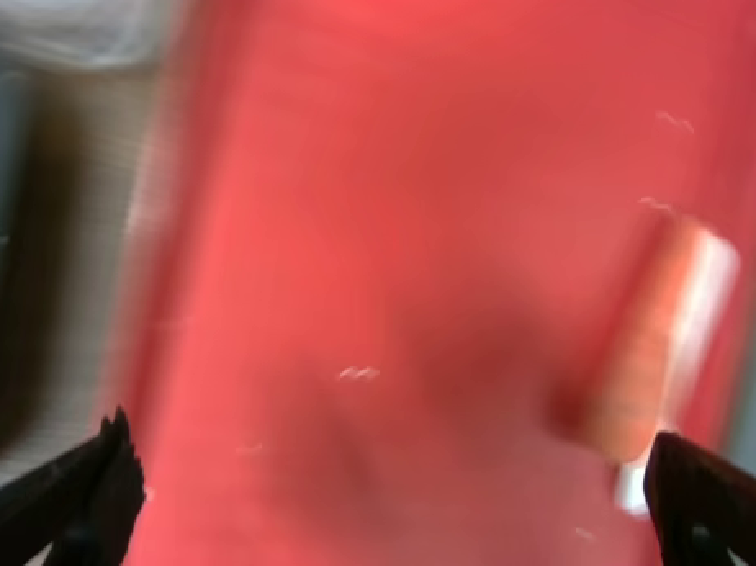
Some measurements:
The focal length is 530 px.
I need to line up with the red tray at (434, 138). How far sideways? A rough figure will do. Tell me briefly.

2 cm right to line up with the red tray at (434, 138).

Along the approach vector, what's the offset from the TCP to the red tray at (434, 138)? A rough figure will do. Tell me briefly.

The red tray at (434, 138): 17 cm.

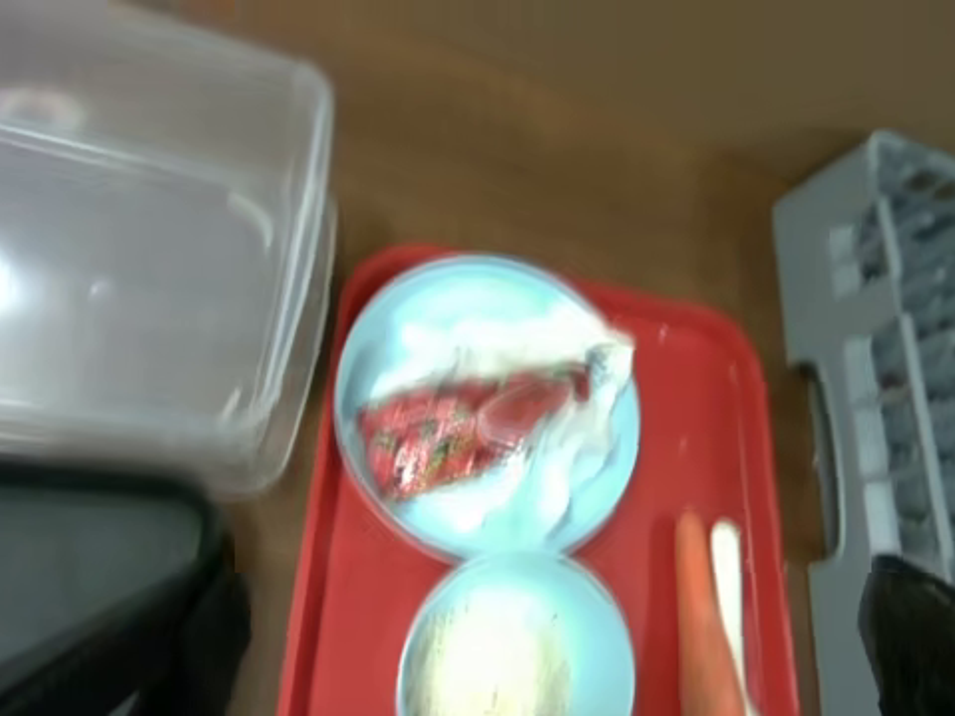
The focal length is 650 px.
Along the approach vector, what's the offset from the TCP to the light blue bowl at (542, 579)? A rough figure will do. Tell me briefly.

The light blue bowl at (542, 579): 19 cm.

